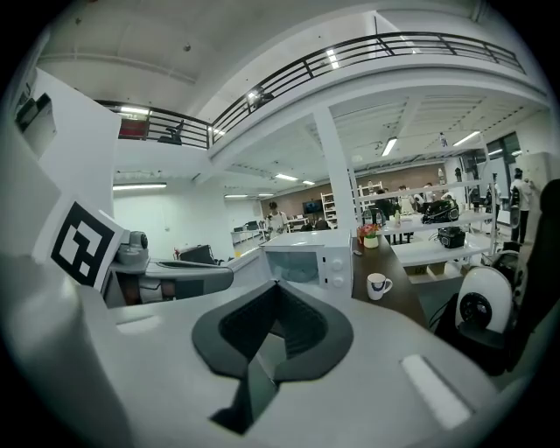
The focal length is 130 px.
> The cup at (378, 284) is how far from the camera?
about 0.39 meters
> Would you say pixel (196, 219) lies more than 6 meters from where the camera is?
no
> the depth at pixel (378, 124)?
about 1.92 meters
